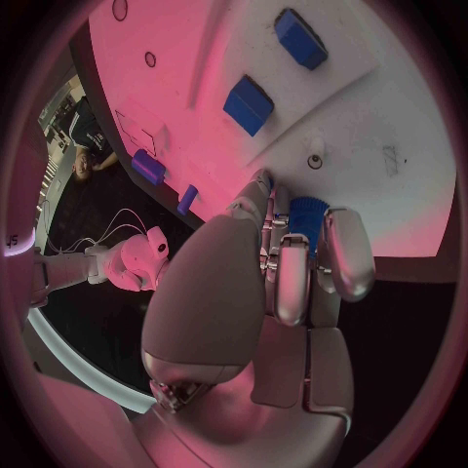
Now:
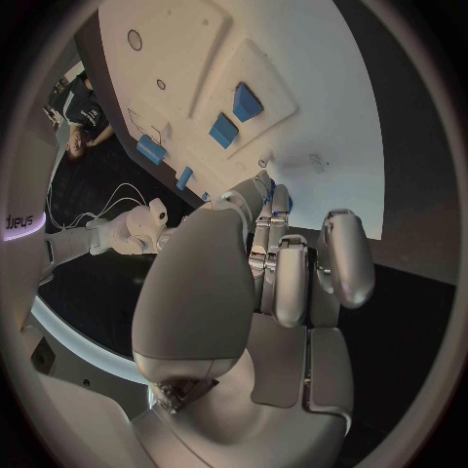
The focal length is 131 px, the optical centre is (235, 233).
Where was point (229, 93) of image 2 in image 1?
[262, 32]
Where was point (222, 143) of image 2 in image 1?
[248, 126]
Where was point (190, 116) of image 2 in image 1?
[192, 105]
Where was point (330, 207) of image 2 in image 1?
[390, 225]
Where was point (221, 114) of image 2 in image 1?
[245, 78]
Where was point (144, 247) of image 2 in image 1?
[142, 283]
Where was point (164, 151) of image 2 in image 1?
[163, 168]
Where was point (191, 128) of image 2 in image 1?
[194, 125]
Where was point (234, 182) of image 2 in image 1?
hidden
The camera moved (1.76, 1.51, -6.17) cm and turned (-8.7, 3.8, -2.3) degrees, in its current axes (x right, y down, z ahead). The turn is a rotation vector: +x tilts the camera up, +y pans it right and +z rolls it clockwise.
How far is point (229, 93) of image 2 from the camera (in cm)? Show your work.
In image 1: (262, 32)
Lens distortion: too large to triangulate
Depth ≈ 8.2 cm
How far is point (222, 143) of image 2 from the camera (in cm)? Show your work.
In image 1: (248, 126)
Lens distortion: too large to triangulate
Depth ≈ 11.4 cm
